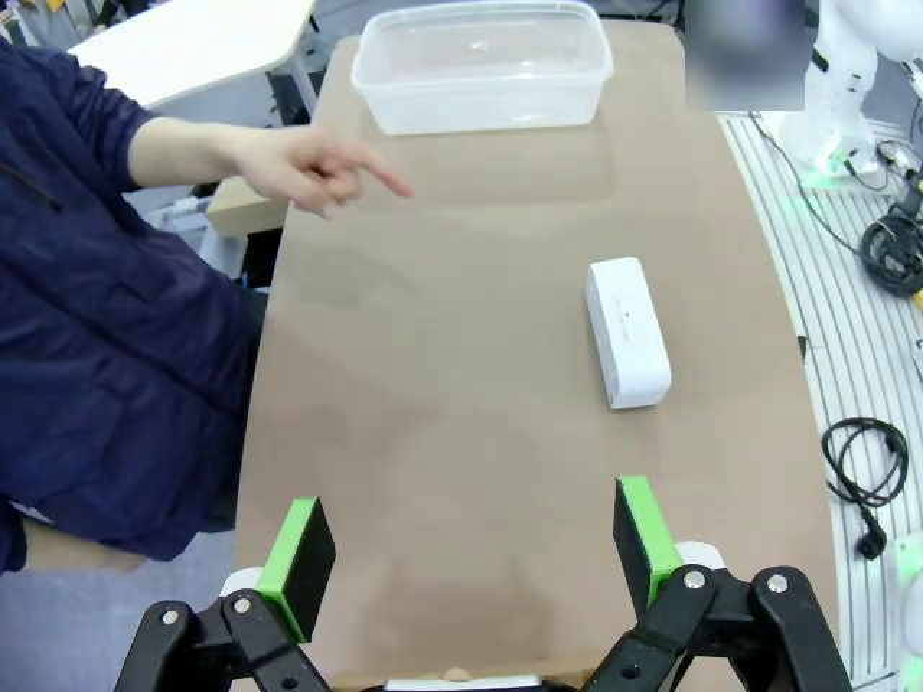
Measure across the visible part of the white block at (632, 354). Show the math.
Real size ~ 14.0 cm
Edge pixels: (611, 260), (644, 407)
Apparent size = sqrt((644 - 611)**2 + (407 - 260)**2) = 151 px
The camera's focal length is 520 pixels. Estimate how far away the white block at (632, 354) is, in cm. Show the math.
Depth = focal length * real size / apparent size = 520 * 14.0 / 151 = 48.2 cm
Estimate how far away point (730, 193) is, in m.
0.588
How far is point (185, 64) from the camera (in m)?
0.865
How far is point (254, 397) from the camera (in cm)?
53.1
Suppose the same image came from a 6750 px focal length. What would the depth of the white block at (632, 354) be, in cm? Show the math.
Depth = focal length * real size / apparent size = 6750 * 14.0 / 151 = 625.8 cm
